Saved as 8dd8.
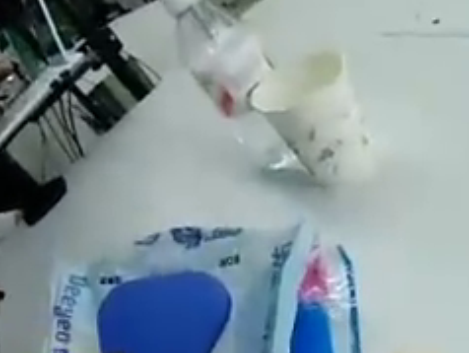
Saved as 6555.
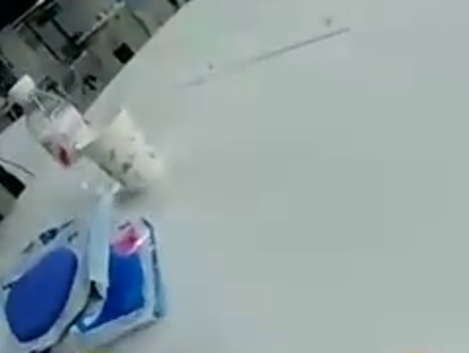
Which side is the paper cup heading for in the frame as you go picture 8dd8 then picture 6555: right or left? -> left
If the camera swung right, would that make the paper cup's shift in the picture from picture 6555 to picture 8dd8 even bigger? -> no
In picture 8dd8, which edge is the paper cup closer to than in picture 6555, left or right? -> right
